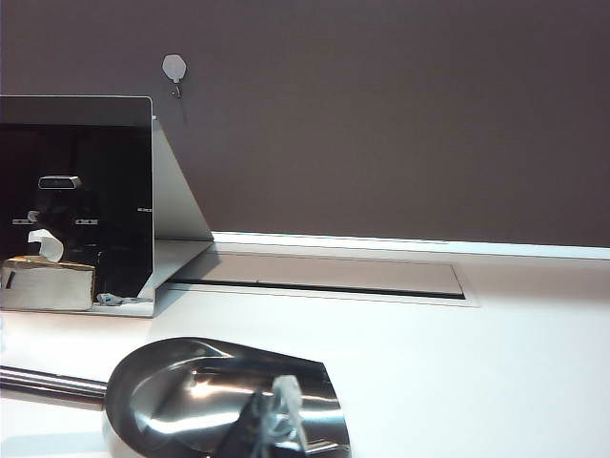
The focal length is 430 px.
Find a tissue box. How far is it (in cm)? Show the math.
Pixel: (36, 283)
Edges: (46, 310), (47, 260)
Size in pixels = √((47 - 46)² + (310 - 260)²) = 50 px
Real size ≈ 5.4 cm
Depth = focal length · real size / size in pixels = 430 · 5.4 / 50 = 46.4 cm
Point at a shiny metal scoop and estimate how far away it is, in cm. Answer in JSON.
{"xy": [178, 393], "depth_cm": 32.2}
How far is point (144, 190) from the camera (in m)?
0.452
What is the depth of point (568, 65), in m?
0.523
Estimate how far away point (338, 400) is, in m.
0.356
